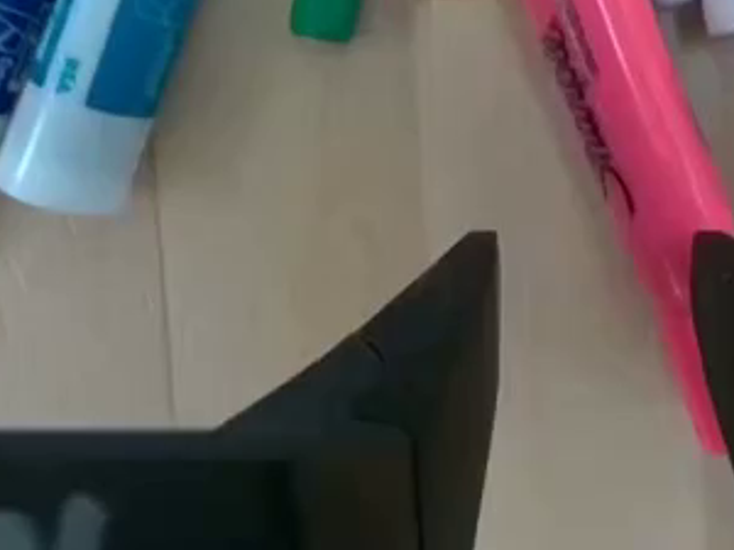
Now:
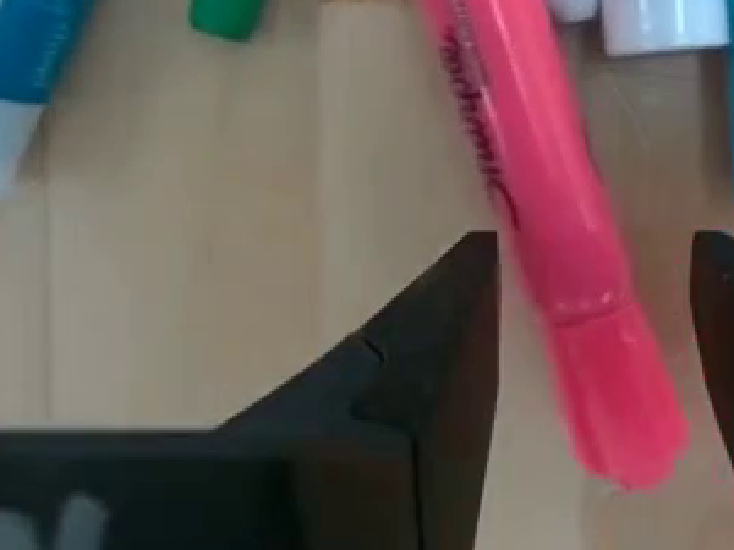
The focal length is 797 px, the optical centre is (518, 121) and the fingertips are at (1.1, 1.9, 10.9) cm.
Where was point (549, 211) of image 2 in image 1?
[661, 195]
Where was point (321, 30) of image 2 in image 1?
[418, 28]
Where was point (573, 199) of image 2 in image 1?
[685, 181]
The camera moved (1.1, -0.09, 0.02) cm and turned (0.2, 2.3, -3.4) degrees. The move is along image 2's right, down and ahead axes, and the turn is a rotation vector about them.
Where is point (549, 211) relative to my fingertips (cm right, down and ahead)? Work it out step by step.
In image 1: (661, 195)
Lens distortion: small
Without the rotation = (661, 195) rotated by (-0.2, -2.3, 3.4) degrees = (624, 205)
Shift in x = 624 - 549 = 75 px
Pixels from centre = 624 - 518 = 106 px
Depth = (focal length * move right - pixels from centre * move ahead) / shift = (797 * 1.1 - 106 * 0.02) / 75 = (876.7 - 2.12) / 75 = 874.58 / 75 = 11.7 cm
Right of the camera = (x - centre x) * depth / focal length = (549 - 518) * 11.7 / 797 = 0.5 cm
Down from the camera = (y - centre y) * depth / focal length = (211 - 121) * 11.7 / 797 = 1.3 cm
From the fingertips = (right, down, depth) - fingertips = (0.5, 1.3, 11.7) - (1.1, 1.9, 10.9) = (-0.6, -0.6, 0.8) cm
If I closed now, would that point be between the fingertips? maybe
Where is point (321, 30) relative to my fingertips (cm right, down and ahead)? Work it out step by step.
In image 1: (418, 28)
Lens distortion: small
Without the rotation = (418, 28) rotated by (-0.2, -2.3, 3.4) degrees = (391, 24)
Shift in x = 391 - 321 = 70 px
Pixels from centre = 391 - 518 = -127 px
Depth = (focal length * move right - pixels from centre * move ahead) / shift = (797 * 1.1 - (-127) * 0.02) / 70 = (876.7 - (-2.54)) / 70 = 879.24 / 70 = 12.6 cm
Right of the camera = (x - centre x) * depth / focal length = (321 - 518) * 12.6 / 797 = -3.1 cm
Down from the camera = (y - centre y) * depth / focal length = (30 - 121) * 12.6 / 797 = -1.4 cm
From the fingertips = (right, down, depth) - fingertips = (-3.1, -1.4, 12.6) - (1.1, 1.9, 10.9) = (-4.2, -3.3, 1.7) cm
If I closed now, would that point be between the fingertips? no
